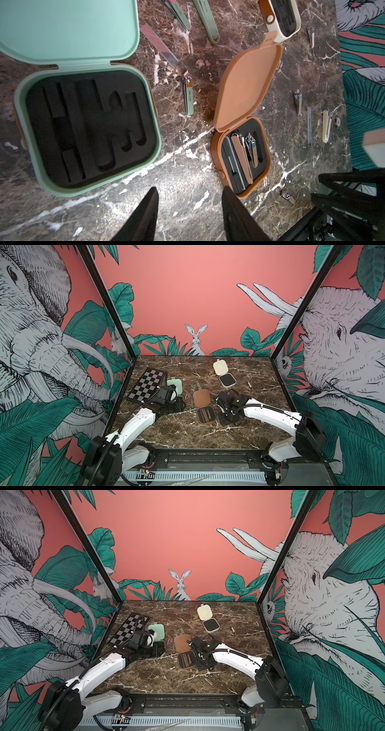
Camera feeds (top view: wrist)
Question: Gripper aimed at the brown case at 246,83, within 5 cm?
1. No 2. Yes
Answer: 1.

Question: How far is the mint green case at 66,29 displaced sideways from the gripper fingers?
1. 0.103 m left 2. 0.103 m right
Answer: 1.

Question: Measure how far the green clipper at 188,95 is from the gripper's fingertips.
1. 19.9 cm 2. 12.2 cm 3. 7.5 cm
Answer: 2.

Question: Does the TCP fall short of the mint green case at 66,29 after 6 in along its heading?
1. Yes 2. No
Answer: 2.

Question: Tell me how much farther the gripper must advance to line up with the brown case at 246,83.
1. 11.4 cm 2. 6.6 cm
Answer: 1.

